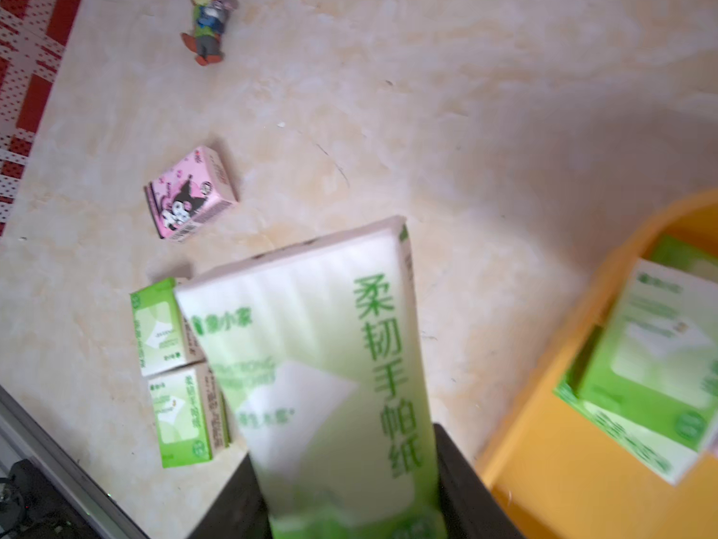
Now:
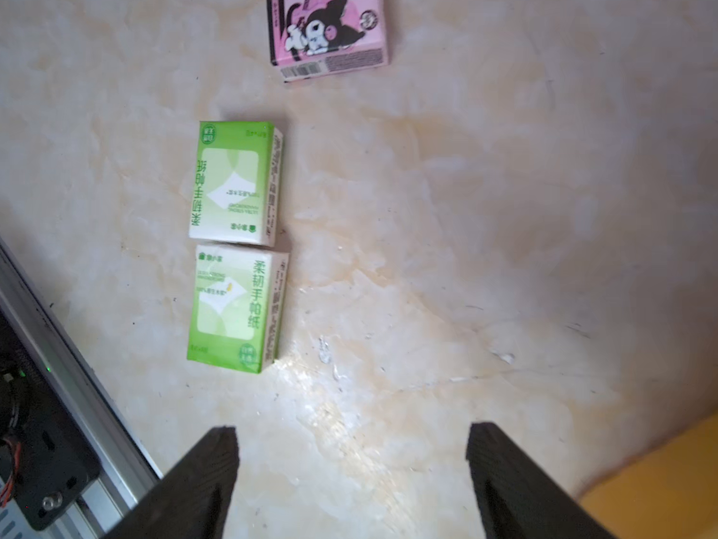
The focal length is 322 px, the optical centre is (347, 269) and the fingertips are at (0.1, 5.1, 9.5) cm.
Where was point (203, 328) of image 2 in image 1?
[166, 440]
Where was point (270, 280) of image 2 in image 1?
[200, 387]
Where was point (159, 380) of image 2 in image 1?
[159, 492]
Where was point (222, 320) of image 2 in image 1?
[176, 429]
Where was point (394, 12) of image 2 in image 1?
[232, 166]
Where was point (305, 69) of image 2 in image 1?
[185, 230]
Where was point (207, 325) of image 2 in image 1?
[168, 437]
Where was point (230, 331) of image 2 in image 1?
[183, 435]
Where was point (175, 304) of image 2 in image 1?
[154, 427]
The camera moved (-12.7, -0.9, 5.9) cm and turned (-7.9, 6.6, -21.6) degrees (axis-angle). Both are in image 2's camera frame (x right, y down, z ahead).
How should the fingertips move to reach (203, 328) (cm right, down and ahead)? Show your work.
In image 1: (166, 440)
Lens distortion: small
With the camera's turn undone = (166, 440) rotated by (7.9, -6.6, 21.6) degrees = (79, 313)
Shift in x = 79 - 203 = -124 px
Pixels from centre = 79 - 347 = -268 px
Depth = (focal length * move right - pixels from centre * move ahead) / shift = (322 * (-12.7) - (-268) * 5.9) / (-124) = (-4089.4 - (-1581.2)) / (-124) = -2508.2 / (-124) = 20.2 cm
Right of the camera ≈ -9.0 cm
Down from the camera ≈ 3.5 cm
From the fingertips = (right, down, depth) - fingertips = (-9.0, 3.5, 20.2) - (0.1, 5.1, 9.5) = (-9.1, -1.6, 10.7) cm
Would the fingertips close on that exact spot? no
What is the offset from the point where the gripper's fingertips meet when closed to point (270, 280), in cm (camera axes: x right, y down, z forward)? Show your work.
In image 1: (200, 387)
Lens distortion: small
With the camera's turn undone = (200, 387) rotated by (7.9, -6.6, 21.6) degrees = (131, 275)
Shift in x = 131 - 270 = -139 px
Pixels from centre = 131 - 347 = -216 px
Depth = (focal length * move right - pixels from centre * move ahead) / shift = (322 * (-12.7) - (-216) * 5.9) / (-139) = (-4089.4 - (-1274.4)) / (-139) = -2815 / (-139) = 20.3 cm
Right of the camera = (x - centre x) * depth / focal length = (270 - 347) * 20.3 / 322 = -4.9 cm
Down from the camera = (y - centre y) * depth / focal length = (280 - 269) * 20.3 / 322 = 0.7 cm
From the fingertips = (right, down, depth) - fingertips = (-4.9, 0.7, 20.3) - (0.1, 5.1, 9.5) = (-5.0, -4.4, 10.8) cm
Would the fingertips close on that exact spot? no
